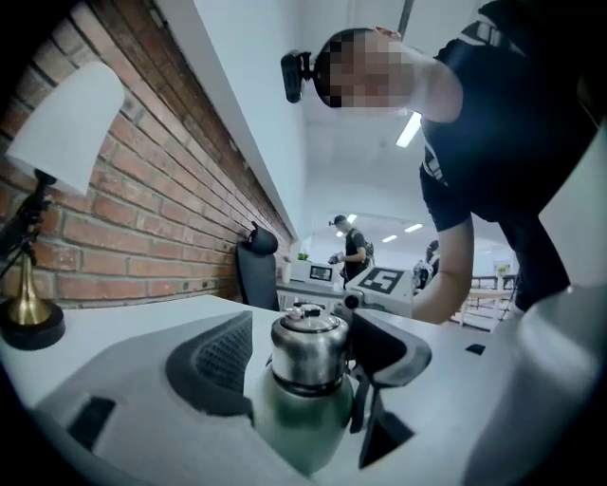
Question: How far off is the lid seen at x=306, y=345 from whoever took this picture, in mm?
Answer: Looks like 79 mm.

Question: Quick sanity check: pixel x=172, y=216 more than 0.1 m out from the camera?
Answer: yes

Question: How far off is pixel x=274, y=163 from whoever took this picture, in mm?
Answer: About 846 mm.

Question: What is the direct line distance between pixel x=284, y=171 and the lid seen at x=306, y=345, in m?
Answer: I'd say 1.207 m.

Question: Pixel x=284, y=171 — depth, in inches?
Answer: Somewhere near 42.7 in.

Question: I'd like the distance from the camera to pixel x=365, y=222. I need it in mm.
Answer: That's 3659 mm.

